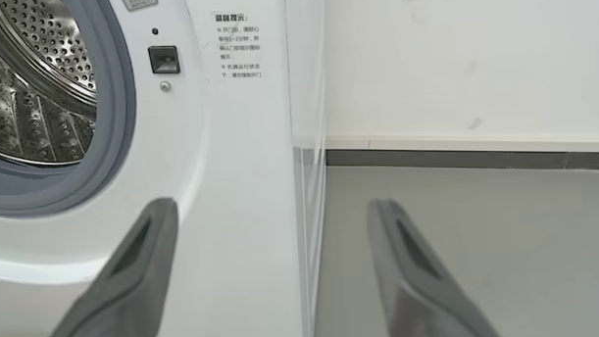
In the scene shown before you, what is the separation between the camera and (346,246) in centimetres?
89.4

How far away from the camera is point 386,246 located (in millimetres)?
99

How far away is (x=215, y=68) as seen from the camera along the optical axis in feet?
1.16

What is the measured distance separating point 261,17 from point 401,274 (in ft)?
0.90

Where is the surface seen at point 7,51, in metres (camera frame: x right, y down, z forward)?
(-0.499, -0.201, 0.792)

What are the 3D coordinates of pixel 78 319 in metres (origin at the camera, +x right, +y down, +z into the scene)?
(-0.035, 0.024, 0.074)

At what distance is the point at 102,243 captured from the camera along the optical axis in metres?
0.50

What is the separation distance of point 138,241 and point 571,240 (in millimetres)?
947

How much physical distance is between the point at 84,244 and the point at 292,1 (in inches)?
13.23

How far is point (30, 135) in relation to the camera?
73.7 cm

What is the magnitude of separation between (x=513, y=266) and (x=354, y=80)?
457mm

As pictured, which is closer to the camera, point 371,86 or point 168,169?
point 168,169

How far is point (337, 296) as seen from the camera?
797 millimetres

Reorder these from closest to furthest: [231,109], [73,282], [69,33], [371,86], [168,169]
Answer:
[231,109], [168,169], [73,282], [69,33], [371,86]

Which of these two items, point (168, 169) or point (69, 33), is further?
point (69, 33)

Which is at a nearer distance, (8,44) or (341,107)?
(8,44)

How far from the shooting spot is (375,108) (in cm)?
102.8

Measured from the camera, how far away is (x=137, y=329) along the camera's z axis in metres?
0.08

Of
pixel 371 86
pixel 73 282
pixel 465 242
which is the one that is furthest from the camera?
pixel 371 86

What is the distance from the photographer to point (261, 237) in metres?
0.45

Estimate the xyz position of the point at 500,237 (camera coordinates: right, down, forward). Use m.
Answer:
(0.360, 0.124, 0.898)

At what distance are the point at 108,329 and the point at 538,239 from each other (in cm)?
94.1

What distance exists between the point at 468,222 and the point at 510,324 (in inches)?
9.27
